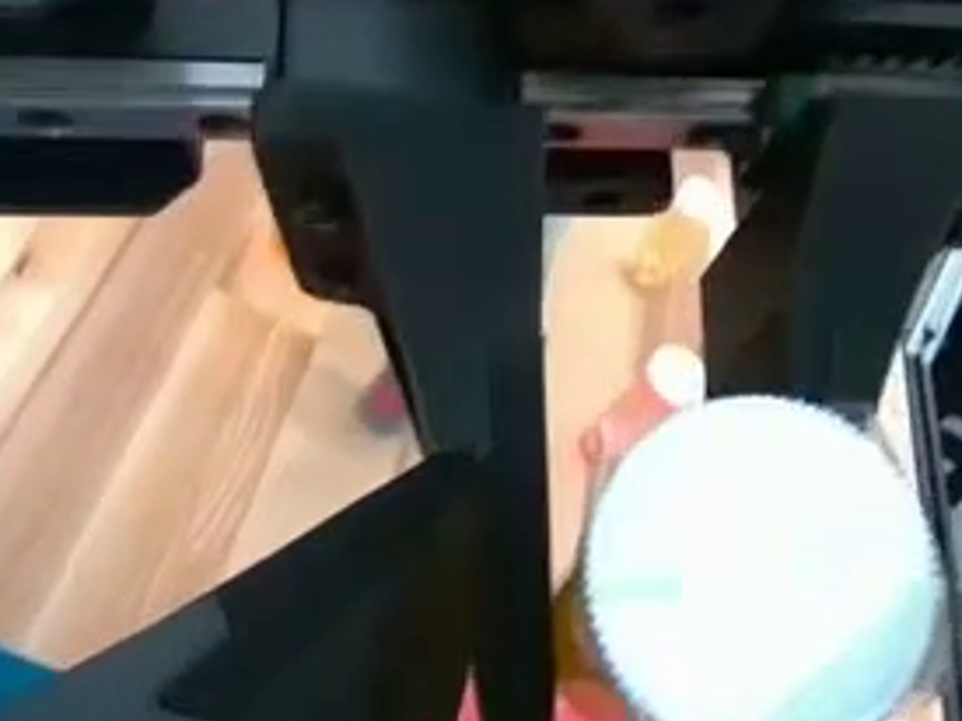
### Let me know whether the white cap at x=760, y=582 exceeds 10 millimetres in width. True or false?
True.

